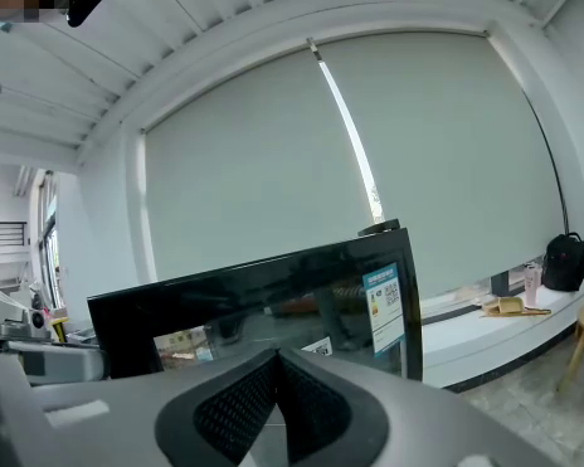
Q: i need the depth for pixel column 228, row 164
In metres, please. Leave out the unit.
A: 1.23
Q: i need the depth for pixel column 407, row 324
In metres, please. Leave out the unit.
A: 0.23
Q: i need the depth for pixel column 118, row 244
In metres, please. Leave out the unit.
A: 1.22
Q: i need the depth for pixel column 258, row 110
In metres, please. Leave out the unit.
A: 1.20
